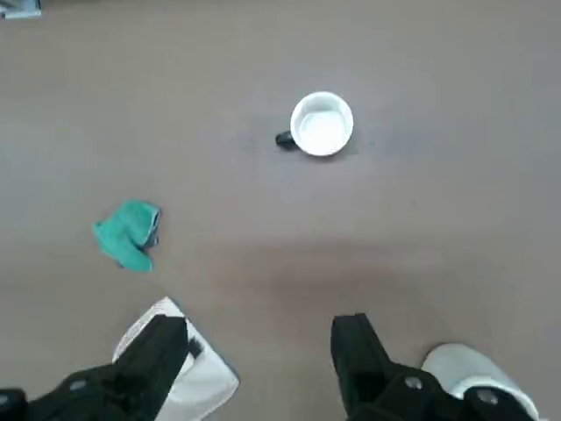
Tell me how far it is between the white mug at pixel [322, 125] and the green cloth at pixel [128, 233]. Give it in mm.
Around 400 mm

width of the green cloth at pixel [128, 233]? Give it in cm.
Around 11.6 cm

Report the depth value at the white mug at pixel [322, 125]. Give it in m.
Around 0.583 m

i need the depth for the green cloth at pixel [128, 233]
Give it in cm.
Around 62.0 cm

